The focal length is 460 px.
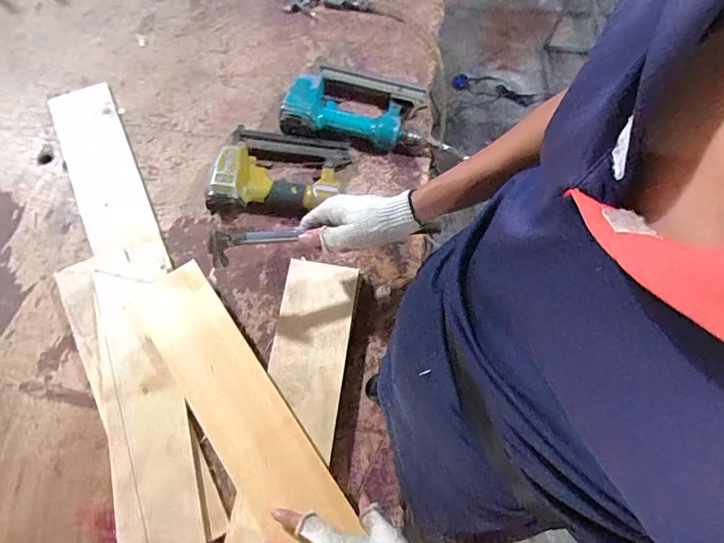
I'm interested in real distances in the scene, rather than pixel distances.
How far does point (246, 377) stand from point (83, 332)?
0.770 feet

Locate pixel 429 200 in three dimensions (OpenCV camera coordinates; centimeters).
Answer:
(7.3, -7.8, 51.7)

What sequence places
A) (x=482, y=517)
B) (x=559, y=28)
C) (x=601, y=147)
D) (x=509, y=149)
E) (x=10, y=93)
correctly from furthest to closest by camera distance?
1. (x=559, y=28)
2. (x=10, y=93)
3. (x=509, y=149)
4. (x=482, y=517)
5. (x=601, y=147)

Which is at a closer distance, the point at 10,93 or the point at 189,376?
the point at 189,376

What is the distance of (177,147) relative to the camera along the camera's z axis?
72.3cm

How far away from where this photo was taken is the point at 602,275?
0.24 metres

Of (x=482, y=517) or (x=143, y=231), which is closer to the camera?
(x=482, y=517)

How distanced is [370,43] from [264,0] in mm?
217

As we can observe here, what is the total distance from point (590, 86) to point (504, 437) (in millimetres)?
237

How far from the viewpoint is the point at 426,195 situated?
519 mm

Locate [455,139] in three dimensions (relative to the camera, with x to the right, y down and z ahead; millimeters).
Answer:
(305, -437, 1558)

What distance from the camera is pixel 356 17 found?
0.82m

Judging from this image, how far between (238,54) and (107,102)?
0.776 feet

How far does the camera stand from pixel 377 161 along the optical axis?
2.406 ft

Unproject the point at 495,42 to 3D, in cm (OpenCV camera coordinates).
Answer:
(46.2, -79.9, 165.4)

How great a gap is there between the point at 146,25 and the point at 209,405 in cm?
70.0

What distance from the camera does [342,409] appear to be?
59.7 centimetres

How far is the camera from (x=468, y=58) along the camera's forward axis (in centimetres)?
161.3

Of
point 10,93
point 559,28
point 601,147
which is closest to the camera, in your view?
point 601,147

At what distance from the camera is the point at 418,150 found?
73.7 centimetres

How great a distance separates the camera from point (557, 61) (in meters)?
1.69

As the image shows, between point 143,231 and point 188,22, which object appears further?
point 188,22

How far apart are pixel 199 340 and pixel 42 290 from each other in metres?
0.26
